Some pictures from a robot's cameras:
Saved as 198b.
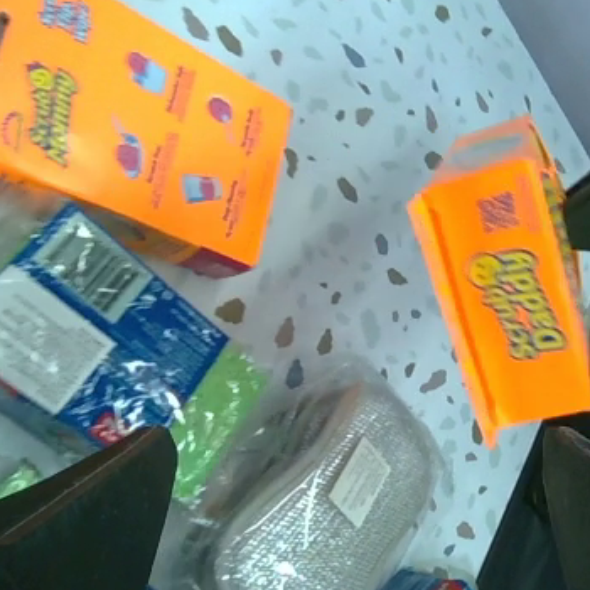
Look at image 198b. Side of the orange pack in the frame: left.
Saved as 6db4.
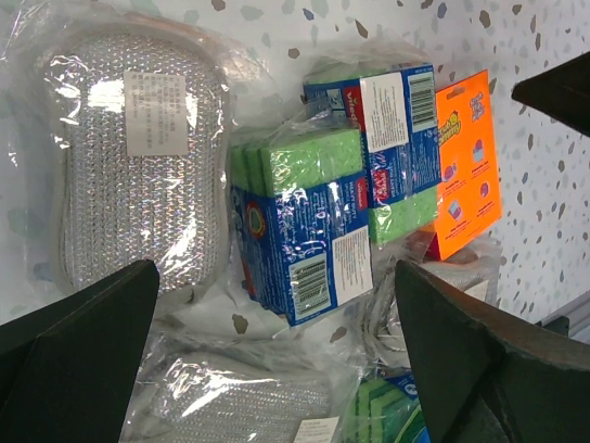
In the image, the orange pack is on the right.
